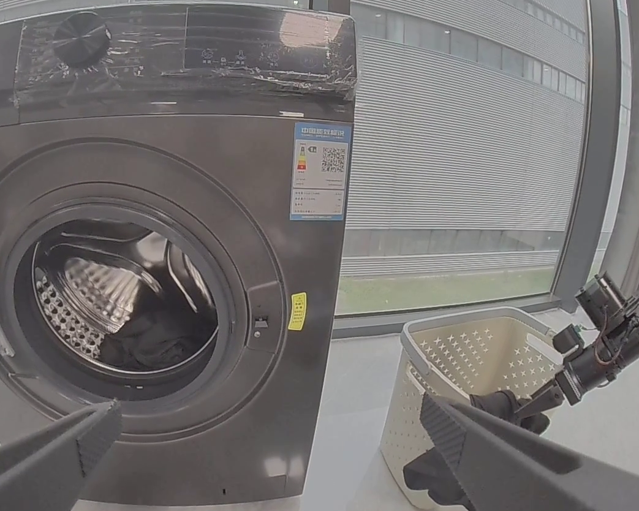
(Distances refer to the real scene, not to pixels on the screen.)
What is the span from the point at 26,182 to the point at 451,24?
127.5cm

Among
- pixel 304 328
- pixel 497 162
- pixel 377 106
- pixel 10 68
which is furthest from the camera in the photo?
pixel 497 162

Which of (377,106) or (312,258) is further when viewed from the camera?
(377,106)

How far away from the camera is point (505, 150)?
120.0 cm

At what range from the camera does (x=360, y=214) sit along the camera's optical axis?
1089 mm

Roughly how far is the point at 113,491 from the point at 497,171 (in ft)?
5.186

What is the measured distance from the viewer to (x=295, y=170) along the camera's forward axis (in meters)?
0.347

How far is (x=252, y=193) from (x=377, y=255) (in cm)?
88.8

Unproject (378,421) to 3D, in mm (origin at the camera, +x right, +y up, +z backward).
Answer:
(174, -457, -830)

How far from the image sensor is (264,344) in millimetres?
422

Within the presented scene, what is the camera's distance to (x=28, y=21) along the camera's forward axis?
20.0 centimetres

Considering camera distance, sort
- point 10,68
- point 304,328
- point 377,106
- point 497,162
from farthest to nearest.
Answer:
point 497,162, point 377,106, point 304,328, point 10,68

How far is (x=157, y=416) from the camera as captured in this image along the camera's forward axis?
41.8 cm

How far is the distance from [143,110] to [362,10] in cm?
88.8

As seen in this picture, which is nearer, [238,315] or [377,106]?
[238,315]

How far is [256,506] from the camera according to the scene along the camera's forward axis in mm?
554

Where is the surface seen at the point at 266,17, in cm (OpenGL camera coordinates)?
(-4.7, 25.3, -28.3)

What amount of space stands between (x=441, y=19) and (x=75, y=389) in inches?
55.01

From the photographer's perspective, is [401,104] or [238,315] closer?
[238,315]

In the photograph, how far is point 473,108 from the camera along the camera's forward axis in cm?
108.7

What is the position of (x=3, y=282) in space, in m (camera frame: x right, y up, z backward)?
(-0.398, -0.039, -0.284)

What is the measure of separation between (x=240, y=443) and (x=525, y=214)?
148.7 centimetres

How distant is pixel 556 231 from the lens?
4.908ft
